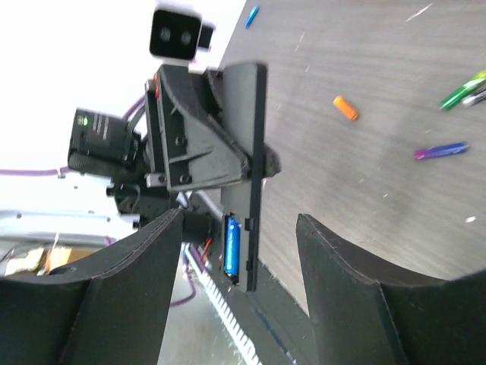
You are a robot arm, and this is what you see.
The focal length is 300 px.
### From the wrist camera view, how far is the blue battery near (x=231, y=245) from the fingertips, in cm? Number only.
6.0

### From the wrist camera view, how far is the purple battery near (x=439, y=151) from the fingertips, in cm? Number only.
23.6

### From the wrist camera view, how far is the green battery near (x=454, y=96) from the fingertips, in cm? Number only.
26.1

